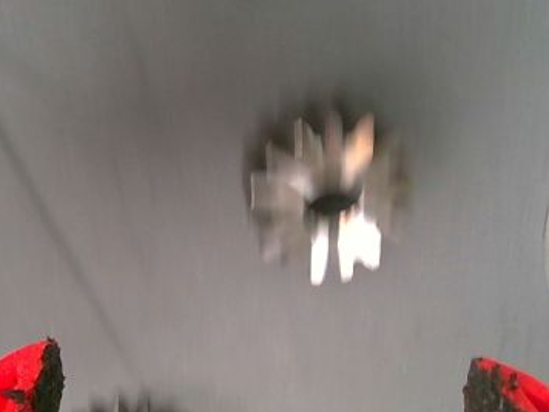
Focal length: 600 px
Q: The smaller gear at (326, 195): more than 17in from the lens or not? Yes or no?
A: No.
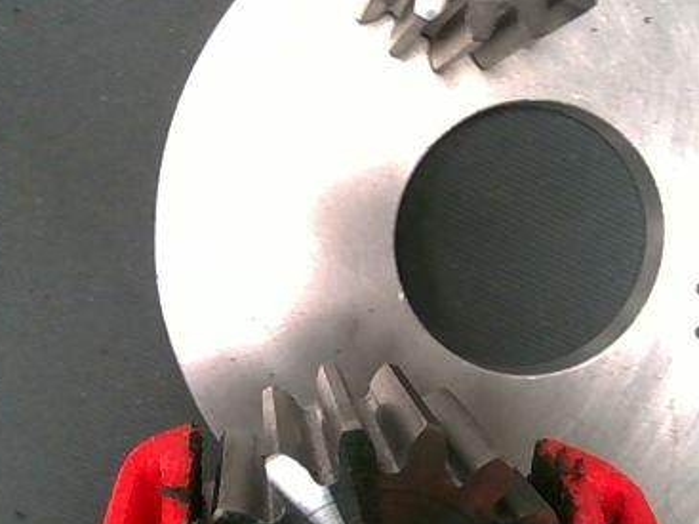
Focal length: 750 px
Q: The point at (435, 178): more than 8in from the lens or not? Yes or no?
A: No.
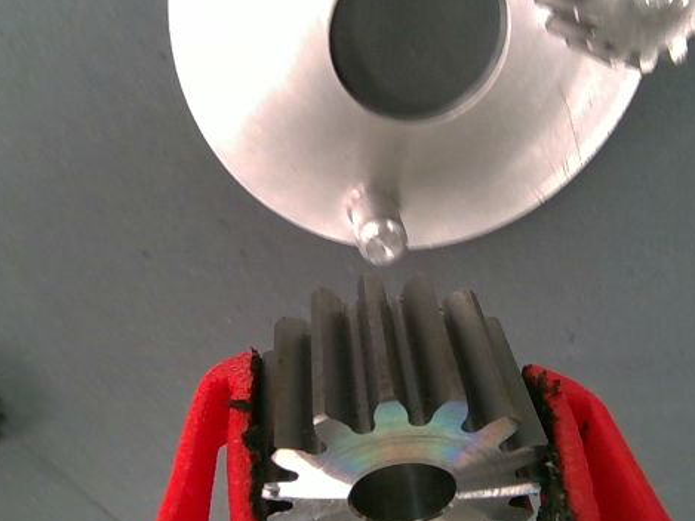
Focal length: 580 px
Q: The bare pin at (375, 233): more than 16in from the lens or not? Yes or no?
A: No.
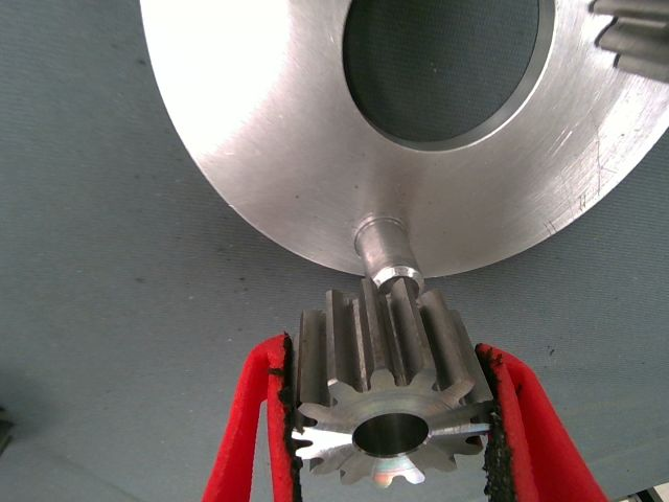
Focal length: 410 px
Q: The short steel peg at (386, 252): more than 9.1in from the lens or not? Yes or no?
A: No.
